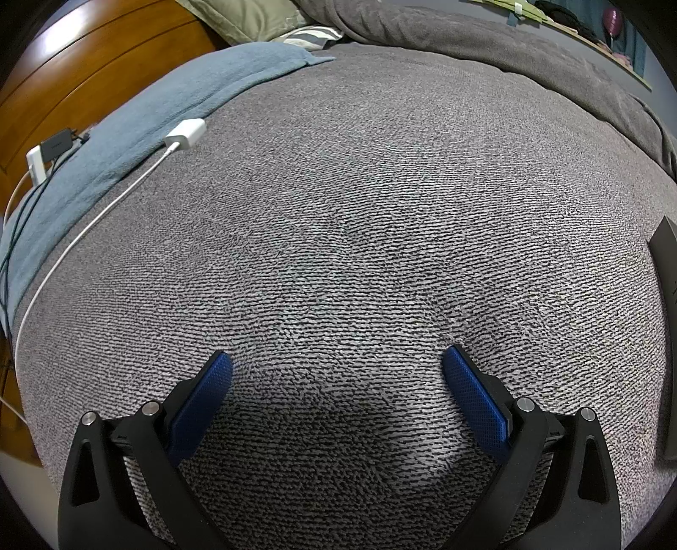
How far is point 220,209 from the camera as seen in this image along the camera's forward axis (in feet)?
0.511

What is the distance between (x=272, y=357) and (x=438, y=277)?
78 millimetres

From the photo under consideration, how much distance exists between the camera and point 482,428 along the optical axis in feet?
0.215

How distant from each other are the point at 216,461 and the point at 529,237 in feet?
0.599

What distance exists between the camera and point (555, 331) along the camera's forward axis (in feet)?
0.276

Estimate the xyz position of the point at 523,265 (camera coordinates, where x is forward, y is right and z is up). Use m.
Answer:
(0.104, 0.091, 0.007)

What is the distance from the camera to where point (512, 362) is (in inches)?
3.23

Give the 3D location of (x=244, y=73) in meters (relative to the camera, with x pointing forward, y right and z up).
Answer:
(0.305, -0.152, 0.334)

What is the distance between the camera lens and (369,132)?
0.185 meters

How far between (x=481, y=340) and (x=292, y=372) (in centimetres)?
7.6

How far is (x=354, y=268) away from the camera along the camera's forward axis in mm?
118

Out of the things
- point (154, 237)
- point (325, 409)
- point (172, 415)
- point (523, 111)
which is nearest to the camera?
point (172, 415)

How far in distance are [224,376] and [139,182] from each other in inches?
10.06

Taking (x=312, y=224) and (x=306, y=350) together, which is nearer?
(x=306, y=350)

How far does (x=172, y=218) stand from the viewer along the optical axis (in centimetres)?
16.0

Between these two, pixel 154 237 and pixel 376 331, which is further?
pixel 154 237

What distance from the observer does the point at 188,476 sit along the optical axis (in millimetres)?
70

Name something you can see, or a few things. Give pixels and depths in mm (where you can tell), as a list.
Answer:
- grey knitted bedspread [360,212]: 136 mm
- white charger cable [85,229]
